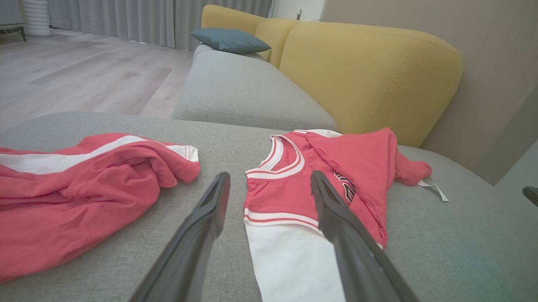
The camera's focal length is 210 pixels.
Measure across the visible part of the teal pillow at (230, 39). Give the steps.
True span ≈ 65.3 cm
Edge pixels: (191, 32), (270, 48)
Span in the image = √((270 − 191)² + (48 − 32)²) = 81 px
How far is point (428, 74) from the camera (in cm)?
60.6
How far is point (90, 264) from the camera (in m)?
0.16
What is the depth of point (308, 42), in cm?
112.9
